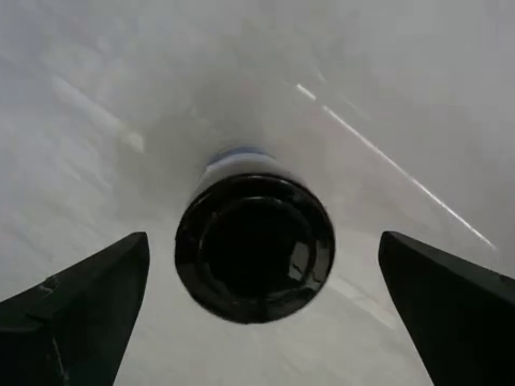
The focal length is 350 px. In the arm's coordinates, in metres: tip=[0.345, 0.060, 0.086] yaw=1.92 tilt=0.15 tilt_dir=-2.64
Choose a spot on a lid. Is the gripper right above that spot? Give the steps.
Lid: at (254, 247)
Going straight down, the gripper lands at: (271, 252)
Error right in the image ≈ -0.006 m
Error up in the image ≈ 0.007 m
Image right, in the arm's axes = (cos(yaw), sin(yaw)) = (cos(1.92), sin(1.92)) = (-0.342, 0.940)
Image up, in the arm's axes = (-sin(yaw), cos(yaw)) = (-0.940, -0.342)
Move = error right × image right + error up × image up = -0.006 × (-0.342, 0.940) + 0.007 × (-0.940, -0.342) = (-0.005, -0.008) m
New position = tip + move = (0.345, 0.060) + (-0.005, -0.008) = (0.340, 0.052) m
Distance to move = √((-0.005)² + (-0.008)²) = 0.009 m
Lined up (within 0.02 m)? 0.009 < 0.02, so yes
